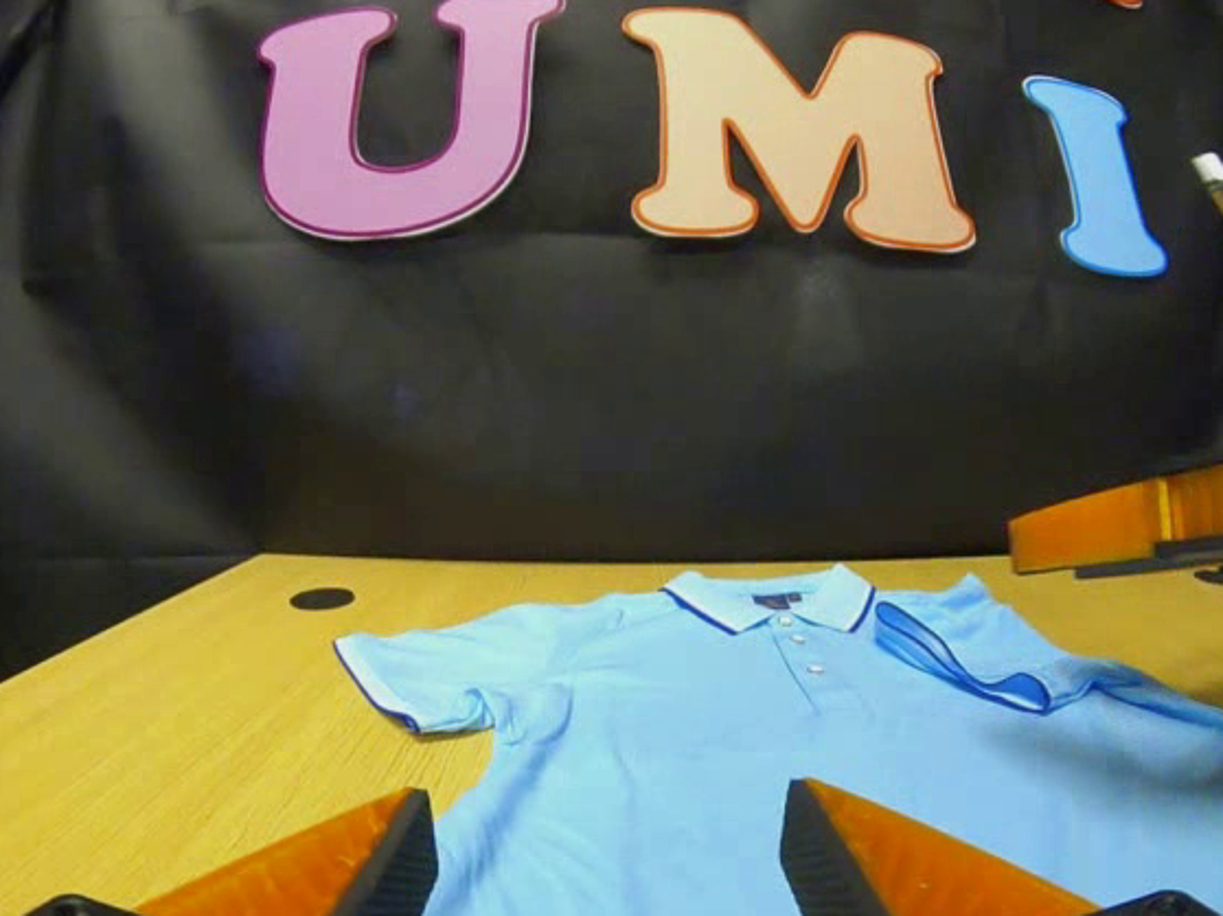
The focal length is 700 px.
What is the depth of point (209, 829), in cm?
22.9
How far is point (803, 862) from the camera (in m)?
0.12
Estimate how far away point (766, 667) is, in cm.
40.9
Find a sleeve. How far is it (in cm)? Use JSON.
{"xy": [435, 678], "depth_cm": 39.3}
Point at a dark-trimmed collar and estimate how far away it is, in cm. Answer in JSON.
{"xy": [836, 590], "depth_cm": 51.9}
